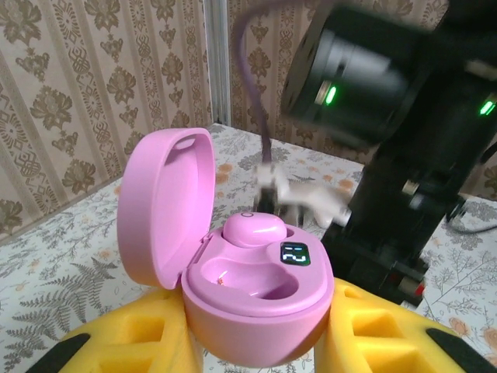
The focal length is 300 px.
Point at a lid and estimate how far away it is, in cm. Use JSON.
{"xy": [168, 184], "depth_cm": 8.7}
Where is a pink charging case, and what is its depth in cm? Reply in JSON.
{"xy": [256, 275], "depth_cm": 8.1}
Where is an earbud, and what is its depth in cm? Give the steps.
Pixel: (247, 229)
Opposite edges: (223, 230), (286, 230)
Apparent span = 286 - 223 = 63 px
Physical span ≈ 2.1 cm
Distance from the camera = focal length · physical span / apparent span = 300 · 2.1 / 63 = 10.0 cm
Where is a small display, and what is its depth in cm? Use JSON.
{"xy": [293, 254], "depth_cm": 8.7}
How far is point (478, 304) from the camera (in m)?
0.386
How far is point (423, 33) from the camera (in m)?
0.146
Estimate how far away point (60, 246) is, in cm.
46.2
